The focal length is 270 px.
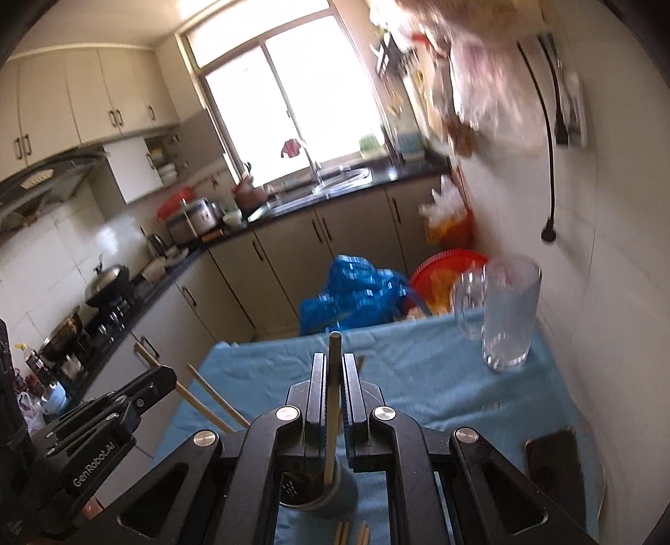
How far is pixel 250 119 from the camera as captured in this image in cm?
167.2

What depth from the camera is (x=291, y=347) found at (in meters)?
0.523

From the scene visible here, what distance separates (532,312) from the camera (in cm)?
26.8

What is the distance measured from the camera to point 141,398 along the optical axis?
0.117 m

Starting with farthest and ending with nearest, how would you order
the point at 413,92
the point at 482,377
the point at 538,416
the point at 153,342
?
the point at 413,92
the point at 153,342
the point at 482,377
the point at 538,416

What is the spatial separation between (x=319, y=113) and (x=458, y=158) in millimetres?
1113

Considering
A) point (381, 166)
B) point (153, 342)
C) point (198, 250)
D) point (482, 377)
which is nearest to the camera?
point (482, 377)

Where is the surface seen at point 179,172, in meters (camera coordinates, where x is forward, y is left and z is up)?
(1.774, 1.244, 0.834)

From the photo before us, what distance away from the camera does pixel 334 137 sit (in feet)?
5.529

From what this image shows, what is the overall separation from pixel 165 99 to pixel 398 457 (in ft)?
7.711

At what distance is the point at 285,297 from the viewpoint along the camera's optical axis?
163.1 centimetres

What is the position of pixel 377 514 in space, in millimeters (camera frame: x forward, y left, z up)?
(207, -52, -277)

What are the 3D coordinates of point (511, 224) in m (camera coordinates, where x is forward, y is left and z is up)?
(0.630, -0.503, 0.146)

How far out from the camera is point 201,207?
1458 millimetres

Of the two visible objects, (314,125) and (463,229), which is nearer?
(463,229)

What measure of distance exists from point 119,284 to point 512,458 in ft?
5.026

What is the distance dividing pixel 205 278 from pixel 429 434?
158.5 centimetres

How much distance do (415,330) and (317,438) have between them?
42.0 centimetres

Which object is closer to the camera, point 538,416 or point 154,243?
point 538,416

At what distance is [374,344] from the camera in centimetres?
45.8

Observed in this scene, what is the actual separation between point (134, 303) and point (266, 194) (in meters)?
1.138

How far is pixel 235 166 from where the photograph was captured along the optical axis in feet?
6.005

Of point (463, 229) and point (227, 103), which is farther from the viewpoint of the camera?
point (227, 103)
